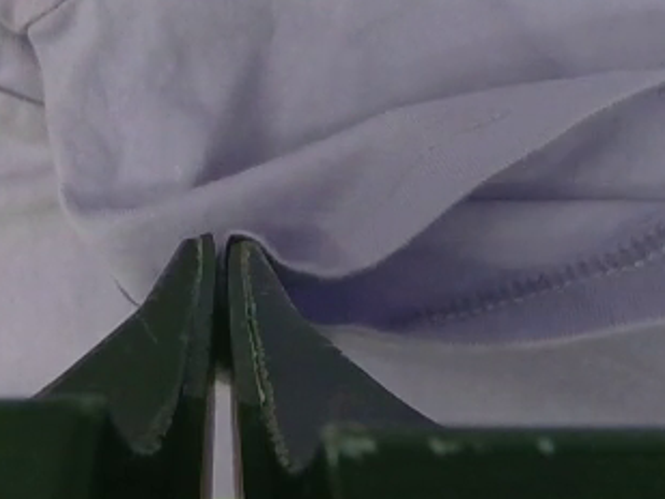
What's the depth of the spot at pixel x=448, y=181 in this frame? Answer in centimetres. 16cm
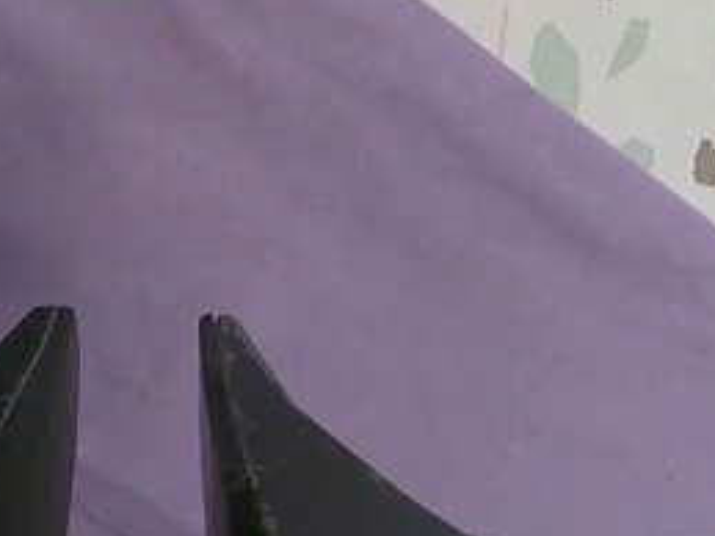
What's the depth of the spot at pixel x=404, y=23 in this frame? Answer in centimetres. 20cm
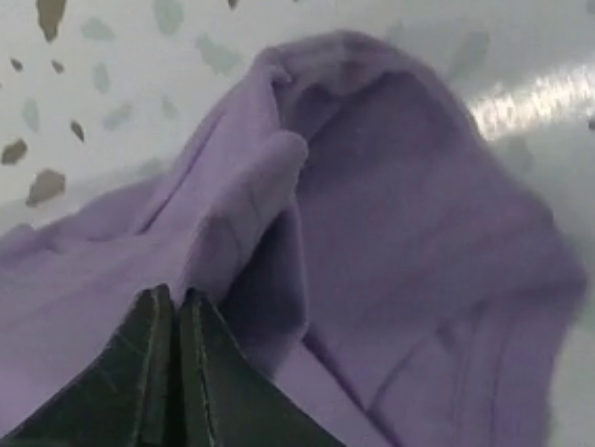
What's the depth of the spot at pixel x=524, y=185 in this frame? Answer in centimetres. 26cm
